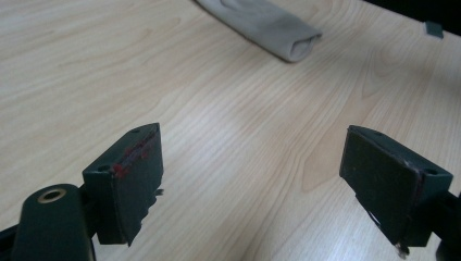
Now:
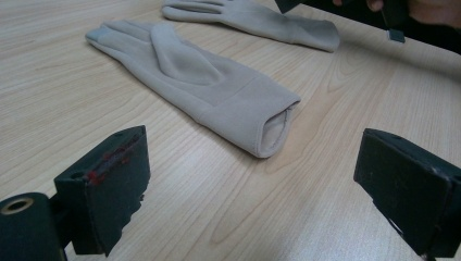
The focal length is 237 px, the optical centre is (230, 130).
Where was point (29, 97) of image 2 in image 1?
[56, 98]
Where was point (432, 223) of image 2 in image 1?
on the gripper
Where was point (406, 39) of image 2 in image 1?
[444, 34]
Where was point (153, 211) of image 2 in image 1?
[192, 232]
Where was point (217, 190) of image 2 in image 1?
[255, 210]
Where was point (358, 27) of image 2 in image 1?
[391, 19]
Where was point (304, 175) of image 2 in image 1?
[343, 194]
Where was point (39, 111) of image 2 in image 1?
[67, 115]
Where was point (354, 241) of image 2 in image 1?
out of view
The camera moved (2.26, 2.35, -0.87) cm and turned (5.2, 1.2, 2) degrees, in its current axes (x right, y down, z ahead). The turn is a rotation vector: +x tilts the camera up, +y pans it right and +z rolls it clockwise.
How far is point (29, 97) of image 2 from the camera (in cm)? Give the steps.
Same point in image 1: (56, 98)
Lens distortion: small
Corrected for the turn = (56, 98) rotated by (-5.2, -1.2, -2) degrees = (49, 126)
Disparity in y = 126 - 97 = 29 px
Pixels from centre = 126 - 130 = -4 px
Depth = (focal length * move down - pixels from centre * move ahead) / disparity = (237 * 2.35 - (-4) * (-0.87)) / 29 = (556.95 - 3.48) / 29 = 553.47 / 29 = 19.1 cm
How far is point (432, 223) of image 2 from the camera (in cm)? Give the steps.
Same point in image 1: it moves with the camera, so can't triangulate
Estimated depth ~ 6.3 cm
